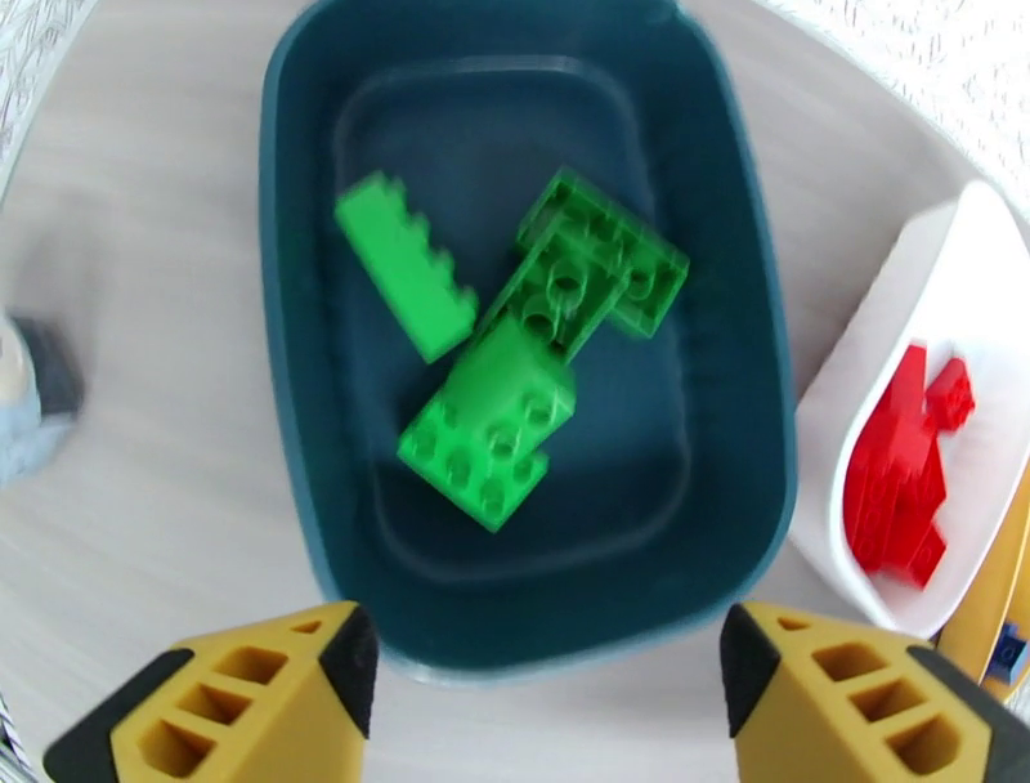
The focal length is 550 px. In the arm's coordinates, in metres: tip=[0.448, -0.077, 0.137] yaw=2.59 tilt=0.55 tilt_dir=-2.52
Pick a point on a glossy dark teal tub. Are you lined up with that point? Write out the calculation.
Glossy dark teal tub: pixel (488, 142)
Spot straight below the gripper: (469, 520)
Offset right in the image ≈ 0.008 m
Offset up in the image ≈ 0.148 m
Image right, in the arm's axes = (cos(yaw), sin(yaw)) = (cos(2.59), sin(2.59)) = (-0.852, 0.524)
Image up, in the arm's axes = (-sin(yaw), cos(yaw)) = (-0.524, -0.852)
Move = offset right × image right + offset up × image up = 0.008 × (-0.852, 0.524) + 0.148 × (-0.524, -0.852) = (-0.084, -0.122) m
New position = tip + move = (0.448, -0.077) + (-0.084, -0.122) = (0.364, -0.199) m
Length of the move = √((-0.084)² + (-0.122)²) = 0.148 m
Lined up (within 0.02 m)? 0.148 ≥ 0.02, so no
